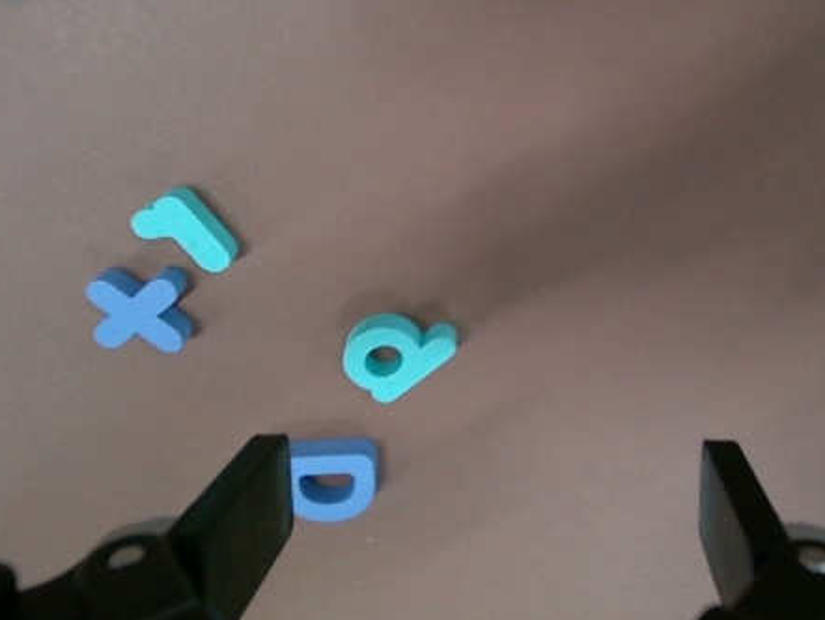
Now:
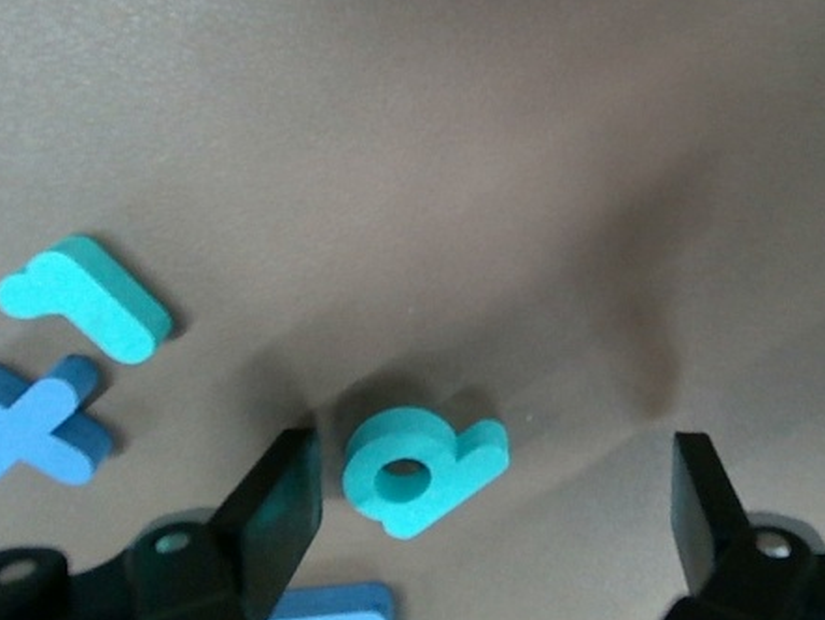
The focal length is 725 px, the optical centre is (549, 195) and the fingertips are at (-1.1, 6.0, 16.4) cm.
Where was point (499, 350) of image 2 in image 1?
[453, 275]
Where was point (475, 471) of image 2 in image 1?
[432, 356]
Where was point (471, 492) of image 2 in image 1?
[430, 370]
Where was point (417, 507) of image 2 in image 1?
[394, 380]
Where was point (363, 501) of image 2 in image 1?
[357, 375]
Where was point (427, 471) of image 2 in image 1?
[400, 355]
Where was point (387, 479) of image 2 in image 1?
[373, 360]
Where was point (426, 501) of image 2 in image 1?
[400, 376]
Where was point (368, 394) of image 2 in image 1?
[364, 302]
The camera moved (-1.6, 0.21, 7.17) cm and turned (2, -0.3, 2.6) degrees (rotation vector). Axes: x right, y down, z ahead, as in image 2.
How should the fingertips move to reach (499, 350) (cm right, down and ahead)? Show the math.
Same point in image 1: (453, 275)
Lens distortion: small
Without the rotation = (453, 275) rotated by (-2, 0.3, -2.6) degrees = (461, 305)
Shift in y = 305 - 350 = -45 px
Pixels from centre = 305 - 195 = 110 px
Depth = (focal length · move down - pixels from centre · move ahead) / shift = (725 · 0.21 - 110 · 7.17) / (-45) = (152.25 - 788.7) / (-45) = -636.45 / (-45) = 14.1 cm
Right of the camera = (x - centre x) · depth / focal length = (499 - 549) · 14.1 / 725 = -1.0 cm
Down from the camera = (y - centre y) · depth / focal length = (350 - 195) · 14.1 / 725 = 3.0 cm
From the fingertips = (right, down, depth) - fingertips = (-1.0, 3.0, 14.1) - (-1.1, 6.0, 16.4) = (0.1, -3.0, -2.3) cm
If I closed now, would that point be between the fingertips? no
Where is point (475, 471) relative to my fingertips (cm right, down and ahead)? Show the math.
Same point in image 1: (432, 356)
Lens distortion: small
Without the rotation = (432, 356) rotated by (-2, 0.3, -2.6) degrees = (443, 388)
Shift in y = 388 - 471 = -83 px
Pixels from centre = 388 - 195 = 193 px
Depth = (focal length · move down - pixels from centre · move ahead) / shift = (725 · 0.21 - 193 · 7.17) / (-83) = (152.25 - 1383.81) / (-83) = -1231.56 / (-83) = 14.8 cm
Right of the camera = (x - centre x) · depth / focal length = (475 - 549) · 14.8 / 725 = -1.5 cm
Down from the camera = (y - centre y) · depth / focal length = (471 - 195) · 14.8 / 725 = 5.6 cm
From the fingertips = (right, down, depth) - fingertips = (-1.5, 5.6, 14.8) - (-1.1, 6.0, 16.4) = (-0.4, -0.4, -1.6) cm
If I closed now, would that point be between the fingertips? yes
